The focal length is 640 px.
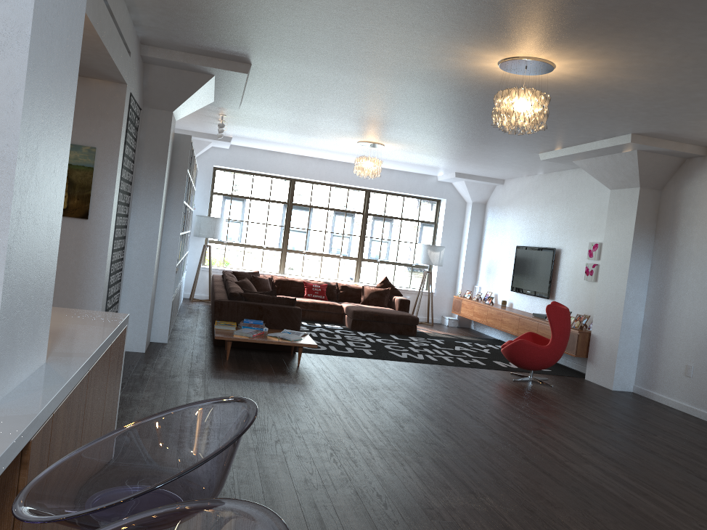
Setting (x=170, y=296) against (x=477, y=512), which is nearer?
(x=477, y=512)

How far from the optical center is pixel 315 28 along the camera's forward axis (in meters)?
4.86

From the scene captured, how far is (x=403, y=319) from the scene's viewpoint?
10.7 metres

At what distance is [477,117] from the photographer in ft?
23.7

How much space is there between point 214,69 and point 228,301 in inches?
109

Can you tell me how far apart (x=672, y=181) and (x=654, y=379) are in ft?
7.88

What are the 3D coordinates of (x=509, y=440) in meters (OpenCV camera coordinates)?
(1.26, 1.41, 5.18)

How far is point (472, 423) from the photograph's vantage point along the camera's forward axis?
556 centimetres

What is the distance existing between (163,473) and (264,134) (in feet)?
30.5

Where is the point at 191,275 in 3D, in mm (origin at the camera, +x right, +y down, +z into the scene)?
(-3061, 199, 12190)

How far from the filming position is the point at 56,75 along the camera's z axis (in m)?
1.96

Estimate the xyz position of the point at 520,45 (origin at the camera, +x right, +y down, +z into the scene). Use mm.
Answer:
(1215, -1596, 4669)

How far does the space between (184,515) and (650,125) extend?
22.1 ft

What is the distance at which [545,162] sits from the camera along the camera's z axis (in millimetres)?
9709

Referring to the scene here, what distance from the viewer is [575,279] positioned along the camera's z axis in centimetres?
965

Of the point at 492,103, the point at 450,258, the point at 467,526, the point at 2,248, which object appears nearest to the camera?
the point at 2,248

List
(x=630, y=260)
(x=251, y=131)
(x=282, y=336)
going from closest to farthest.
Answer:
(x=282, y=336) → (x=630, y=260) → (x=251, y=131)

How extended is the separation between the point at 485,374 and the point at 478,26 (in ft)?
15.6

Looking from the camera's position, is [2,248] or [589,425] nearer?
[2,248]

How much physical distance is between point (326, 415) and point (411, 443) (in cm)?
80

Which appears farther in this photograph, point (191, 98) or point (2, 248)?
point (191, 98)

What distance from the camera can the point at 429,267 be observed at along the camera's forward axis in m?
13.6

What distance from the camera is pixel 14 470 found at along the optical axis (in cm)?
165
